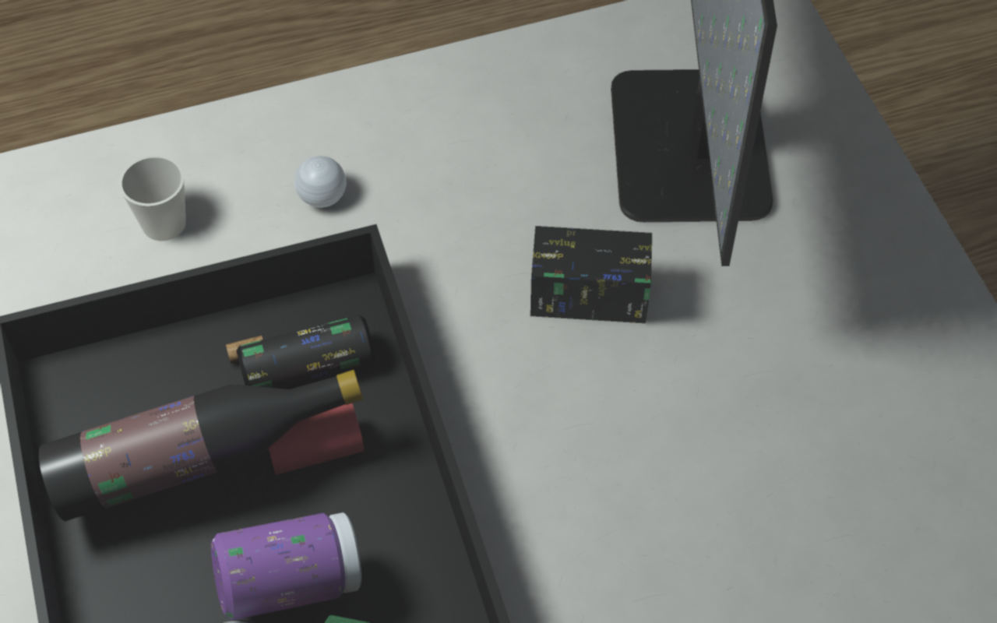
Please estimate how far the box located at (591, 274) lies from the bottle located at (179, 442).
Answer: As the crow flies, the box located at (591, 274) to the bottle located at (179, 442) is 0.45m.
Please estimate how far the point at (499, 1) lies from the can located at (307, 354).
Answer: As the crow flies, the point at (499, 1) to the can located at (307, 354) is 1.36m.
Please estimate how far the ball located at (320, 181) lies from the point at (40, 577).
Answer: As the crow flies, the ball located at (320, 181) to the point at (40, 577) is 0.53m.
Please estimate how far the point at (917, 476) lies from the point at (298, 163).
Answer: As the crow flies, the point at (917, 476) to the point at (298, 163) is 0.76m.
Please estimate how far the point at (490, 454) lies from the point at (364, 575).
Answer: As the crow flies, the point at (490, 454) to the point at (364, 575) is 0.18m.
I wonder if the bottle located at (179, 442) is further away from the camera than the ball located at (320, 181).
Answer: no
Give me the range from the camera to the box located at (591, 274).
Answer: The estimated depth of the box located at (591, 274) from the camera is 1.64m.
